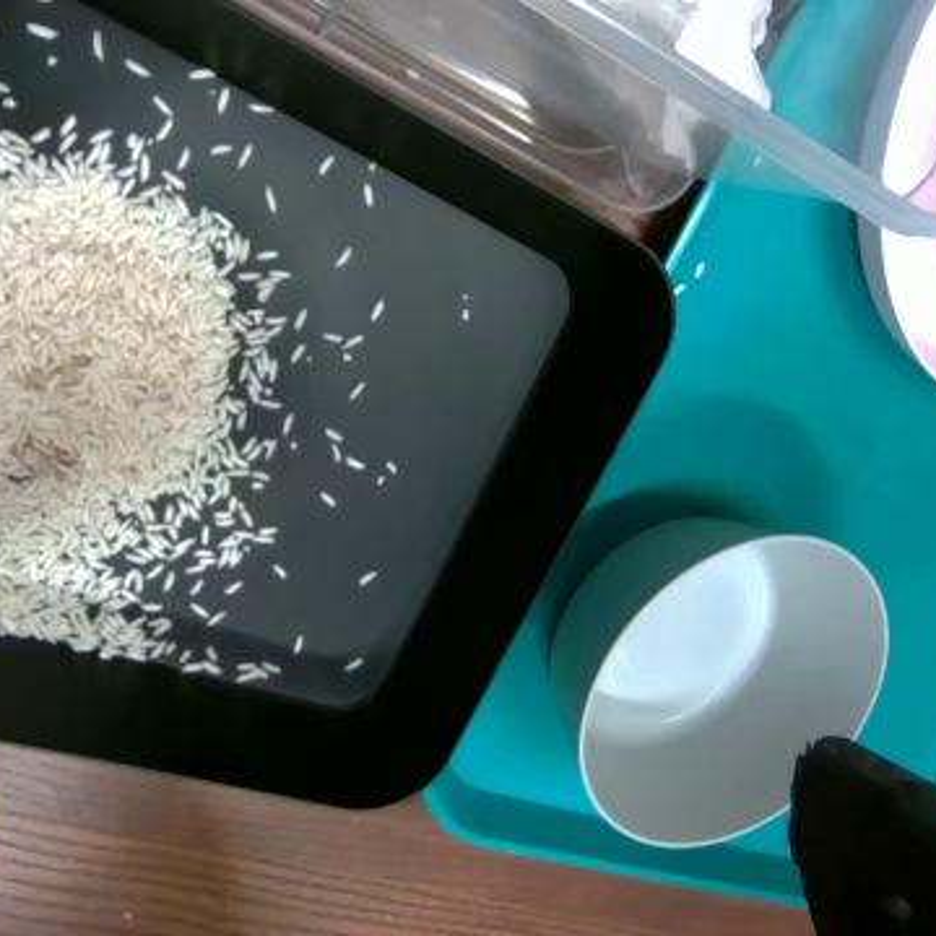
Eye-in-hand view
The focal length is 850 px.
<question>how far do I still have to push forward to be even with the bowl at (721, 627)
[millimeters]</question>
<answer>196</answer>
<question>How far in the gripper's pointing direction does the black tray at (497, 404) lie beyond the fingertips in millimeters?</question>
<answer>183</answer>
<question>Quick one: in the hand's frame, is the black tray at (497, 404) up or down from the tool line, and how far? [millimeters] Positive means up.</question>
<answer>-29</answer>
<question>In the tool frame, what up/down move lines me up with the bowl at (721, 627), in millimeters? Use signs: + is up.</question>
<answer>-127</answer>
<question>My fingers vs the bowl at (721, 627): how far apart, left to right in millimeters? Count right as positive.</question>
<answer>127</answer>
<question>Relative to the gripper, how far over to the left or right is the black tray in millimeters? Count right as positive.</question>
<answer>34</answer>
